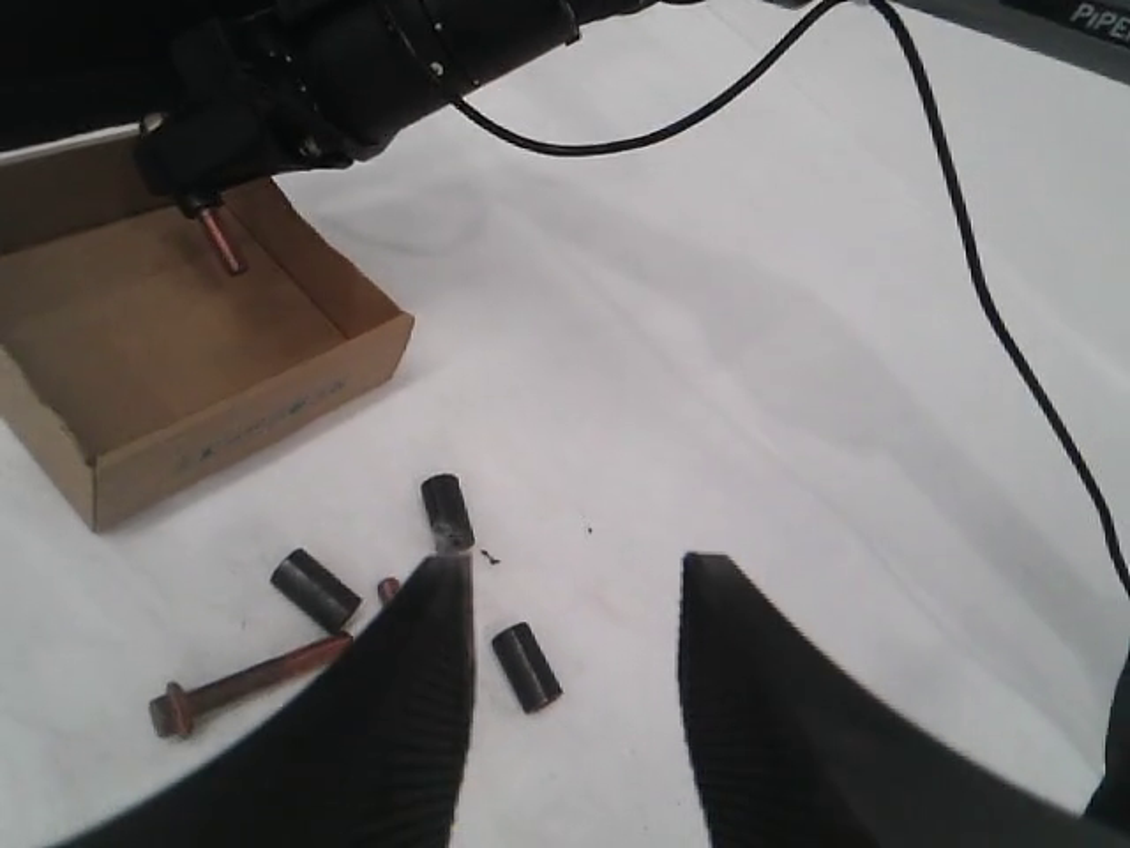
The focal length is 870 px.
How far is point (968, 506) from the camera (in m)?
0.549
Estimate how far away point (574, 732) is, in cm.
36.8
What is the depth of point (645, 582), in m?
0.424
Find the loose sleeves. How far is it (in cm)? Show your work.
Location: (527, 665)
Opposite edges: (507, 630), (545, 706)
Size in the image = √((545 - 507)² + (706 - 630)²) = 85 px
Real size ≈ 3.4 cm
Depth = focal length · real size / size in the image = 870 · 3.4 / 85 = 34.8 cm
